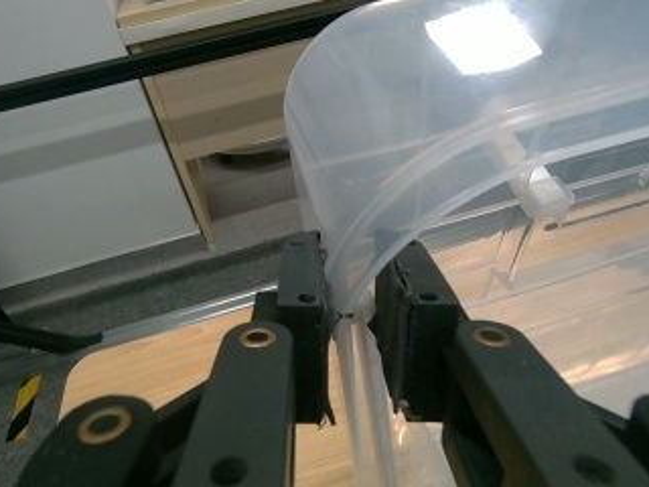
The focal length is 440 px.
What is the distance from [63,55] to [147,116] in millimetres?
237

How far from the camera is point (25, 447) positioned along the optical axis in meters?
0.996

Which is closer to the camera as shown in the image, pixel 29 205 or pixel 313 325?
pixel 313 325

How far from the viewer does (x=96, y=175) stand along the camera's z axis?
1235 mm

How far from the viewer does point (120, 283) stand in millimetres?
1413

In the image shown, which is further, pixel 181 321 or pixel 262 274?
pixel 262 274

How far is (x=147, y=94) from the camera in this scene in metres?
1.165

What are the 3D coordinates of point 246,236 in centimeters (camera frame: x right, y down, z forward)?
(-27.2, -2.5, 151.6)

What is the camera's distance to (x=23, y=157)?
114.7cm

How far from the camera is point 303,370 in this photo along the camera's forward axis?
0.270 feet

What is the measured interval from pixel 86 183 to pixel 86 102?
0.783 feet

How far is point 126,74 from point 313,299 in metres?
0.906

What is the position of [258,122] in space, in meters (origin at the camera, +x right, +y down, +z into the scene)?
(-0.200, -0.364, 1.320)

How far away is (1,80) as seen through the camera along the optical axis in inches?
41.08

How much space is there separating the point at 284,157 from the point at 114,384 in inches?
62.86

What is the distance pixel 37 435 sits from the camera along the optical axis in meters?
1.016

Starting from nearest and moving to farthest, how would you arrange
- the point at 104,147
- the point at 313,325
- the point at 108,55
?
the point at 313,325 → the point at 108,55 → the point at 104,147
